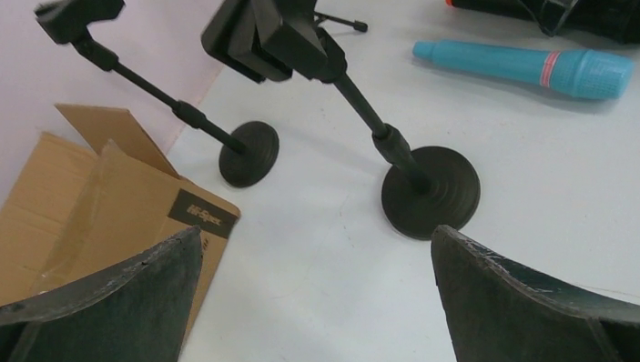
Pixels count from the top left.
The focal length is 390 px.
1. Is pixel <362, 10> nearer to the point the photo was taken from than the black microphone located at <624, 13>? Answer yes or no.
No
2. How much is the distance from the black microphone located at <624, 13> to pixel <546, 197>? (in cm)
The distance is about 19.1 cm.
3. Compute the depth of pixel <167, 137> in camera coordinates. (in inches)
29.4 in or so.
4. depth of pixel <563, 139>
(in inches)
15.6 in, roughly.
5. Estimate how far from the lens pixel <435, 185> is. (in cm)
Close to 43.1 cm.
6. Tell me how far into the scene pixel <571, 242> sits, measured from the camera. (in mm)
The camera is 361 mm from pixel <571, 242>.
